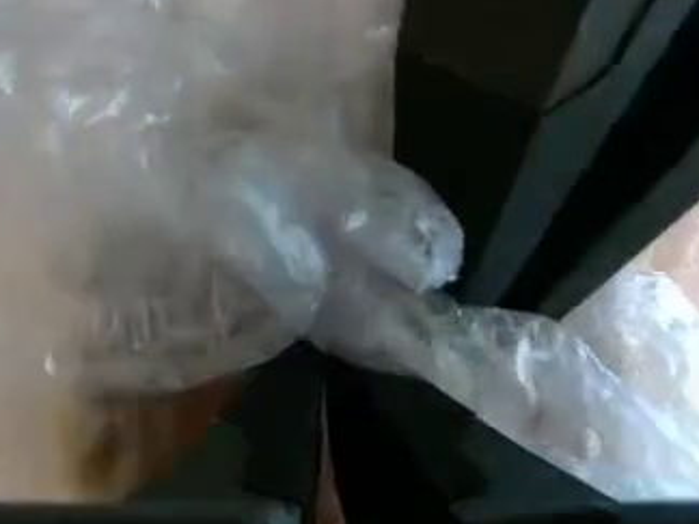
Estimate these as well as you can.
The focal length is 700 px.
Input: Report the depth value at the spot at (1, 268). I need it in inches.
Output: 4.5 inches.
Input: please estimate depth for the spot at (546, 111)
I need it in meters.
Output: 0.077 meters.
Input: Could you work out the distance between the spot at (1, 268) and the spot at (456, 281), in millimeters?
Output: 77 millimeters.
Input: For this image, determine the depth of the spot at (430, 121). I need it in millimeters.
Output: 87 millimeters.
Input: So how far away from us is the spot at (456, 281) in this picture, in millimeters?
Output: 97 millimeters.
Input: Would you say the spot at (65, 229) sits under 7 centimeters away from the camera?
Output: No.
